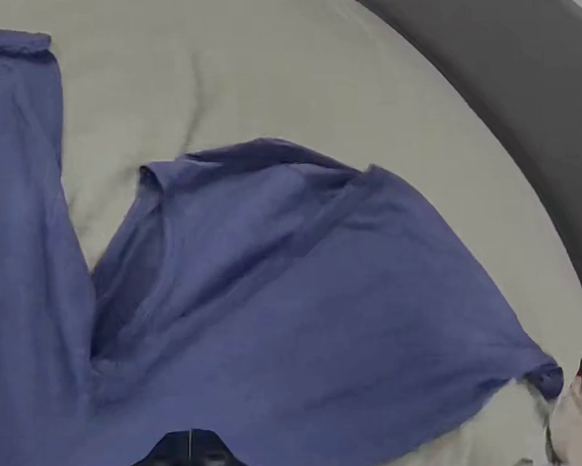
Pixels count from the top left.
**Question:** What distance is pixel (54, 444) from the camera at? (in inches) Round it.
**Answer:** 5 inches

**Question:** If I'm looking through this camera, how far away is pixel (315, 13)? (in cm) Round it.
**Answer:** 80 centimeters

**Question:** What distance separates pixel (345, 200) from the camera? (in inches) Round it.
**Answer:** 13 inches

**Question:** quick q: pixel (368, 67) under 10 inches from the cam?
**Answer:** no

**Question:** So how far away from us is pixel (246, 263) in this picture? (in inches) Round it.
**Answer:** 10 inches

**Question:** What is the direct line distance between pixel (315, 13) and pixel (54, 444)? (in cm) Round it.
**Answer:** 97 centimeters

